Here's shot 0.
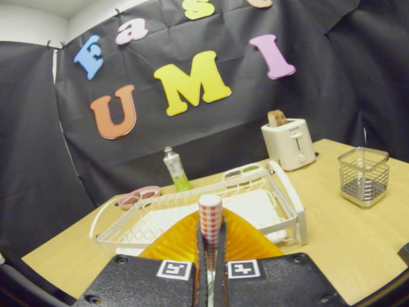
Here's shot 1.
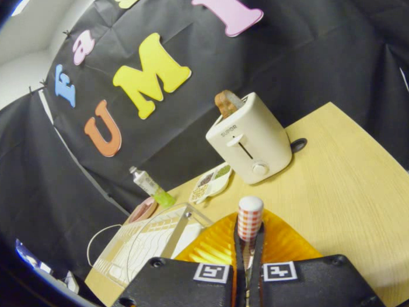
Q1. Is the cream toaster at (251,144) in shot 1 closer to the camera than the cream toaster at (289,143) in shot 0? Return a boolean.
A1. true

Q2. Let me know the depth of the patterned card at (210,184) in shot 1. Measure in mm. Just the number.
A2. 552

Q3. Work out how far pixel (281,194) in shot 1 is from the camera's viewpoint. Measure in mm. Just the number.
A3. 305

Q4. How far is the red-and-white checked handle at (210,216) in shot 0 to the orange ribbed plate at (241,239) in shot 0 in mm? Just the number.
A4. 25

